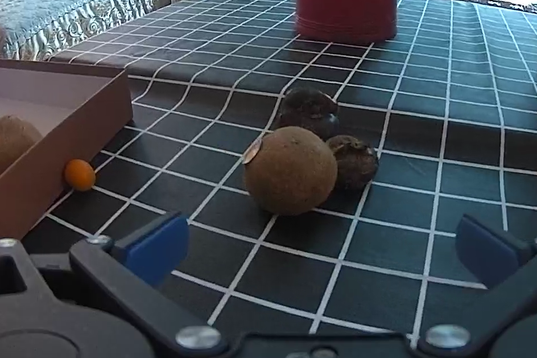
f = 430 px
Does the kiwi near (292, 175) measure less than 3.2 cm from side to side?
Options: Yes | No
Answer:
No
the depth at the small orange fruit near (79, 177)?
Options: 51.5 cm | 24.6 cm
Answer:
24.6 cm
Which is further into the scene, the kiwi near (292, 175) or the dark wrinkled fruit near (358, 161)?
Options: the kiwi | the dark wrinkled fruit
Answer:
the dark wrinkled fruit
